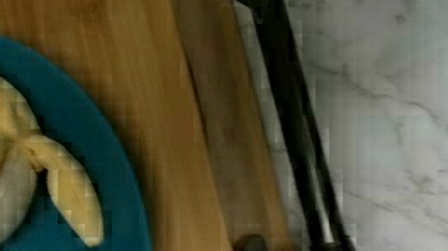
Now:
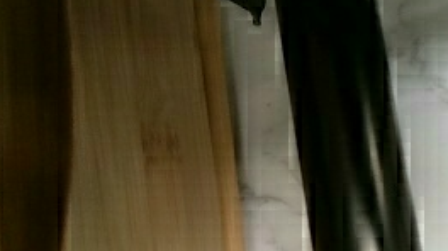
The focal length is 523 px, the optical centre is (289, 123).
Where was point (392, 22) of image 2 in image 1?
[332, 57]
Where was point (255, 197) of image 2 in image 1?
[274, 151]
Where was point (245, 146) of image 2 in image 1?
[266, 126]
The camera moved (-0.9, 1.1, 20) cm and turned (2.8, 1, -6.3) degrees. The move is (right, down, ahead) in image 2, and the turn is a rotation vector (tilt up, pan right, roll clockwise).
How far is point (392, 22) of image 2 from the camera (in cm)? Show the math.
Match in image 1: (332, 57)
Lens distortion: small
With the camera's turn undone = (332, 57) rotated by (-2.8, -1, 6.3) degrees = (328, 87)
Disparity in y = 87 - 22 = 65 px
Pixels from centre = 87 - 123 = -36 px
Depth = (focal length * move down - pixels from centre * move ahead) / disparity = (523 * 1.1 - (-36) * 20) / 65 = (575.3 - (-720)) / 65 = 1295.3 / 65 = 19.9 cm
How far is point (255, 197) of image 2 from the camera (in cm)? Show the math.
Match in image 1: (274, 151)
Lens distortion: small
With the camera's turn undone = (274, 151) rotated by (-2.8, -1, 6.3) degrees = (260, 174)
Disparity in y = 174 - 197 = -23 px
Pixels from centre = 174 - 123 = 51 px
Depth = (focal length * move down - pixels from centre * move ahead) / disparity = (523 * 1.1 - 51 * 20) / (-23) = (575.3 - 1020) / (-23) = -444.7 / (-23) = 19.3 cm
